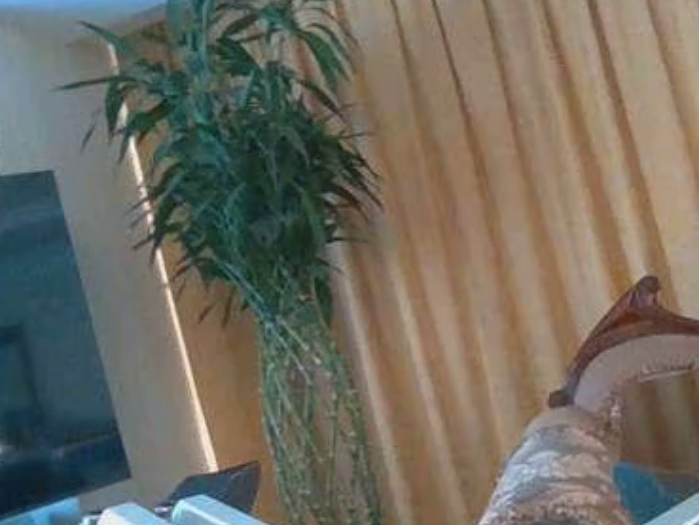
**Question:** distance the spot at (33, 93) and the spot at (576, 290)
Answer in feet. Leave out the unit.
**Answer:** 6.6

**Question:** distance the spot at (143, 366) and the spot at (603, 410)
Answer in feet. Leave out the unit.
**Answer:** 5.6

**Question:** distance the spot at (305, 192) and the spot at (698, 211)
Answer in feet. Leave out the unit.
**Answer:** 4.3

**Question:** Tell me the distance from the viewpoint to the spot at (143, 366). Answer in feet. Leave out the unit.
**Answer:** 9.3

